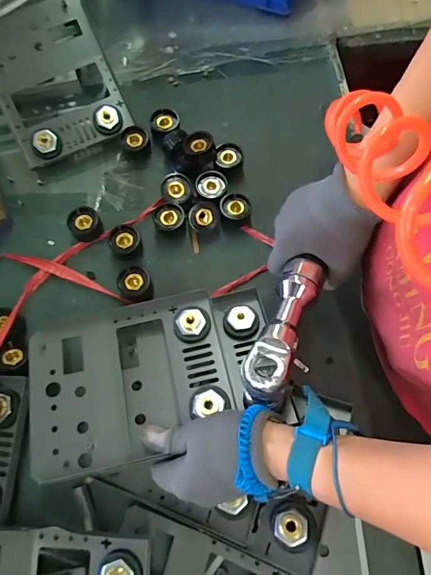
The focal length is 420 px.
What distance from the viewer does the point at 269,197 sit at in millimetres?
522

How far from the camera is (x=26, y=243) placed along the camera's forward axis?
51.6 centimetres

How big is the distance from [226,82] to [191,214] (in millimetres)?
226

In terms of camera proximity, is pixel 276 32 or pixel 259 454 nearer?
pixel 259 454

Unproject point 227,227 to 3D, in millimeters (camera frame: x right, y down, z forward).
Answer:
(15, -74, 510)

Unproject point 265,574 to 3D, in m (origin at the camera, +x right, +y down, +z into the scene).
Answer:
(0.044, 0.248, 0.362)

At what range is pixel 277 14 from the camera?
622 millimetres

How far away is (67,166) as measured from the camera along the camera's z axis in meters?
0.565

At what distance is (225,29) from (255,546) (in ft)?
2.155

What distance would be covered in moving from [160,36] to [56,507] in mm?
635

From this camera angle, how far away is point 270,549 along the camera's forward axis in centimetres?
36.1

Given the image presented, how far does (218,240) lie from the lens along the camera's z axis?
513mm

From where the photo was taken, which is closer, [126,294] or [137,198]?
[126,294]

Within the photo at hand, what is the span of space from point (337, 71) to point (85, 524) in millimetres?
648

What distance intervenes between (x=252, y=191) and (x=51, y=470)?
1.222ft

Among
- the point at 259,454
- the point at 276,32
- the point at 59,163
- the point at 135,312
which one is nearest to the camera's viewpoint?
the point at 259,454

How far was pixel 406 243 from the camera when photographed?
0.202m

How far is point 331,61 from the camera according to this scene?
60.3cm

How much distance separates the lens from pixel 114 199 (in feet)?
1.774

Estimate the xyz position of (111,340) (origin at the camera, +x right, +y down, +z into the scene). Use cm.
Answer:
(-10.7, 5.4, 43.0)

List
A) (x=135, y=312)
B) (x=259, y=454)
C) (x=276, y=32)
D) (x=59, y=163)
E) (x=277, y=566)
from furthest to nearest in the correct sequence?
(x=276, y=32) > (x=59, y=163) > (x=135, y=312) > (x=277, y=566) > (x=259, y=454)

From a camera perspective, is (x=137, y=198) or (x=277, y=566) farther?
(x=137, y=198)

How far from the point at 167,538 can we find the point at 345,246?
315 mm
